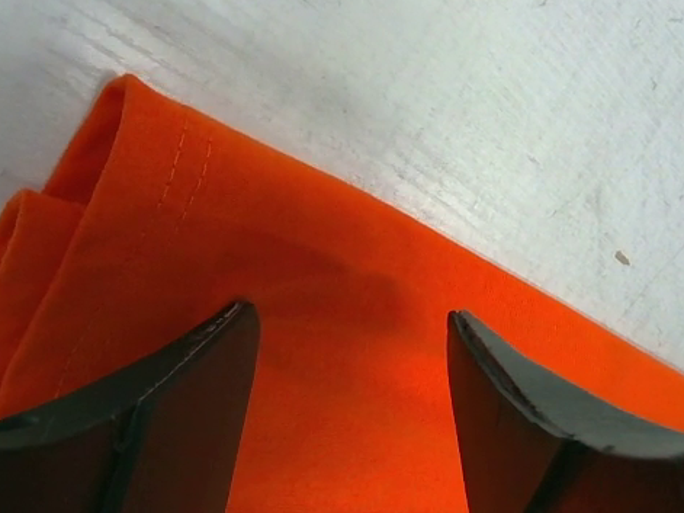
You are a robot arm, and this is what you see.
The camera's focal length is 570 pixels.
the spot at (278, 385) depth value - 6.4 in
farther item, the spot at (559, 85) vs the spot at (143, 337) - The spot at (559, 85)
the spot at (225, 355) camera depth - 5.0 in
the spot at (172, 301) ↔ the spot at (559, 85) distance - 5.4 in
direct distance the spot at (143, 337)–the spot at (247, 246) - 1.3 in
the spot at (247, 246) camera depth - 5.6 in
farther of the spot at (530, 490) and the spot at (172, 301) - The spot at (172, 301)
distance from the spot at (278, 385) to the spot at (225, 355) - 1.6 in
